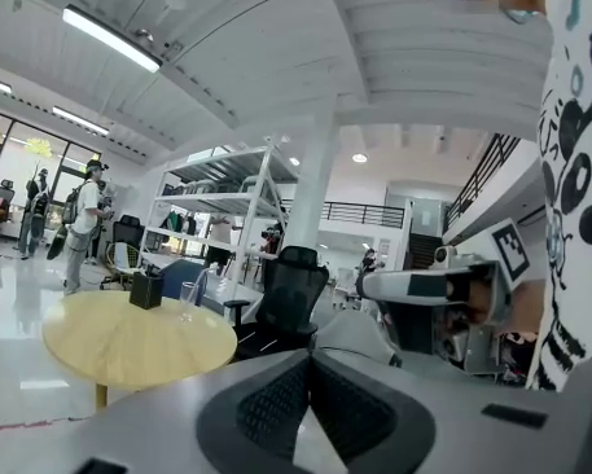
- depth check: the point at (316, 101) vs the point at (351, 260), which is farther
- the point at (351, 260)
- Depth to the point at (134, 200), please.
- about 4.48 m
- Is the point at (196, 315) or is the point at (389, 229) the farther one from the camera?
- the point at (389, 229)
